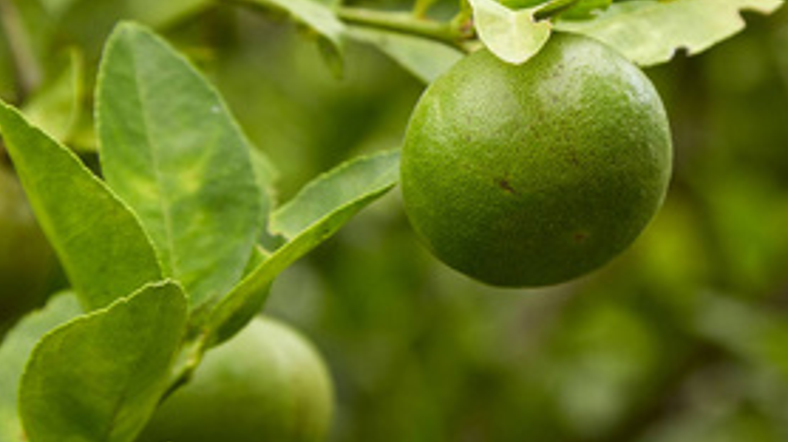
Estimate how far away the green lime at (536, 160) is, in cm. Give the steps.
Edges: (399, 160), (673, 160)
Physical span ≈ 4.2 cm
Span in the image = 673 - 399 = 274 px
Focal length ≈ 2770 px
Distance = focal length · physical span / span in the image = 2770 · 4.2 / 274 = 42.5 cm
